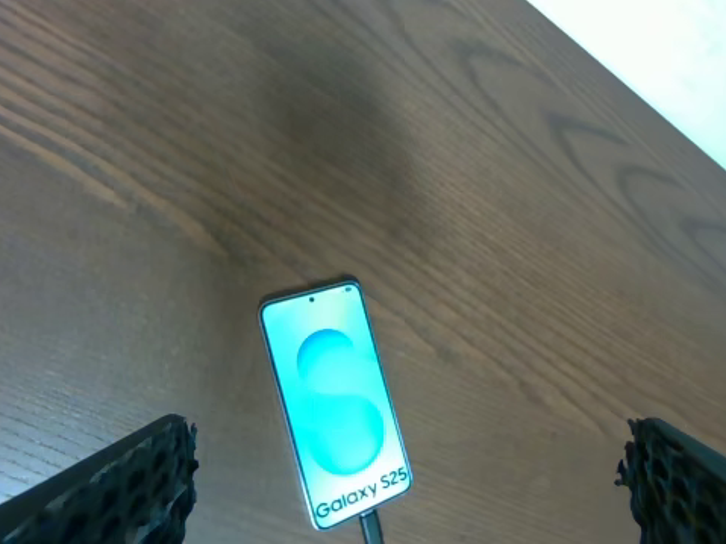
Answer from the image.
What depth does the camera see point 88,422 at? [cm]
27.6 cm

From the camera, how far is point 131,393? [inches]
11.3 in

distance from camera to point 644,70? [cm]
47.7 cm

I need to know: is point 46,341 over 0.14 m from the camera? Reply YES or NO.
YES

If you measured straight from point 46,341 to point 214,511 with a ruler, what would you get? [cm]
13.1 cm

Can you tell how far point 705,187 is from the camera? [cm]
52.0 cm

